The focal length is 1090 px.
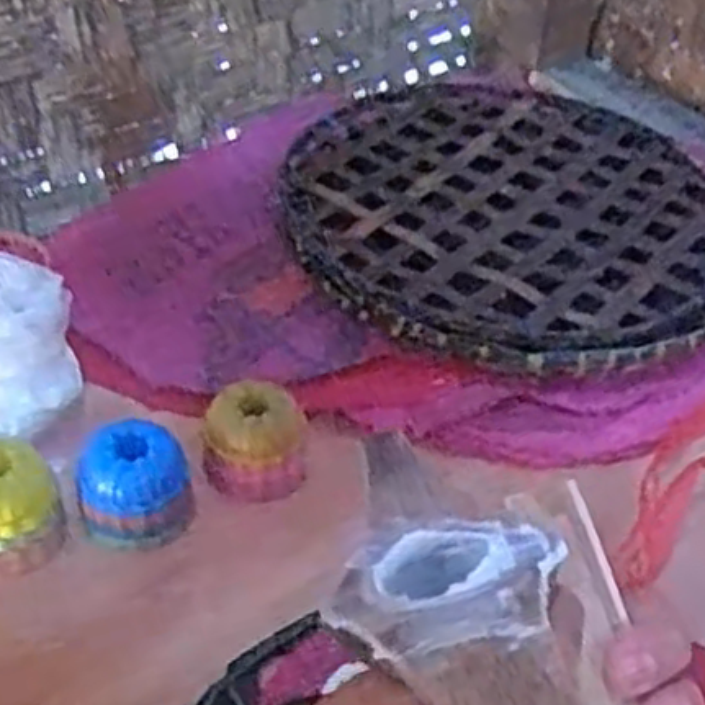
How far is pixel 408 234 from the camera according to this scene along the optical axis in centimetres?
77.2

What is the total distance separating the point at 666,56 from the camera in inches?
45.78

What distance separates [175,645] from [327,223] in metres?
0.336

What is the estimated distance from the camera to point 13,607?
578mm

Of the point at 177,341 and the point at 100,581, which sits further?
the point at 177,341

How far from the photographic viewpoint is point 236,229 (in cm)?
81.9

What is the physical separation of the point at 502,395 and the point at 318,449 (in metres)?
0.126

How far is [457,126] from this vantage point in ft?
2.976

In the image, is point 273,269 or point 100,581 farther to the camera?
point 273,269

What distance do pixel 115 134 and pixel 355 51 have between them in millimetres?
280

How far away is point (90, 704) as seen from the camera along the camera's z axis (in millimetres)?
539

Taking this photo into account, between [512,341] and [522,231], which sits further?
[522,231]

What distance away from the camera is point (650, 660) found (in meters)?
0.317

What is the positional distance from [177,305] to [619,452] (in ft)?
1.029

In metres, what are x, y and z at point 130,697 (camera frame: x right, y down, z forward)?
(-0.113, 0.175, 0.541)

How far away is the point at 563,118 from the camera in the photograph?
0.917 m

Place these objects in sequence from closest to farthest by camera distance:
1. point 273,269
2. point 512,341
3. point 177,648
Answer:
point 177,648, point 512,341, point 273,269

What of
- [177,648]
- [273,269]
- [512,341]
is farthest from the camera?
[273,269]

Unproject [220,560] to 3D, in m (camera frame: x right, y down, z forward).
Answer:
(-0.076, 0.120, 0.618)

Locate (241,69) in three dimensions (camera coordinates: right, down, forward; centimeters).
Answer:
(-10.9, -27.5, 108.0)

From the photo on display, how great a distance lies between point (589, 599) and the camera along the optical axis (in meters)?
0.331

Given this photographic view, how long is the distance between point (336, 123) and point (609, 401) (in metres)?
0.333

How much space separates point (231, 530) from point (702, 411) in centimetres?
32.5
